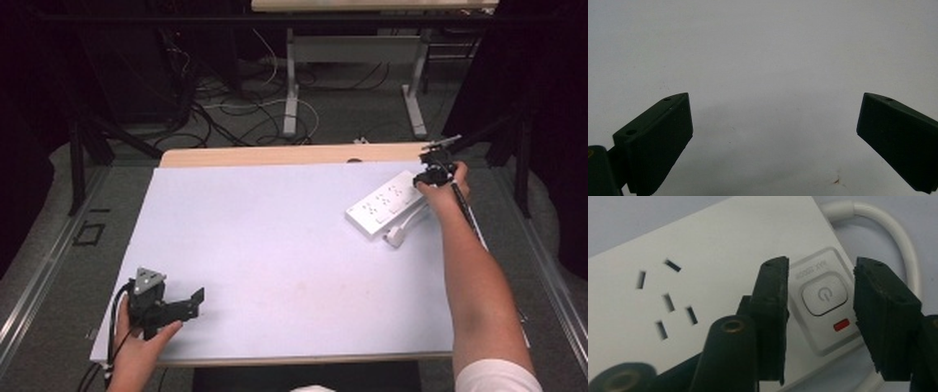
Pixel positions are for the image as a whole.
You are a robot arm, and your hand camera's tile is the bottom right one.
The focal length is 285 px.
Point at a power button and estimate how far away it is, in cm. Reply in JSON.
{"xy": [819, 297], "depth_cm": 11.5}
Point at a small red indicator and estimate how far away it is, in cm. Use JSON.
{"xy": [839, 326], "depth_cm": 11.2}
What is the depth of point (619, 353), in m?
0.108
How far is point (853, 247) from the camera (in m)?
0.152
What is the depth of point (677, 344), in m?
0.110
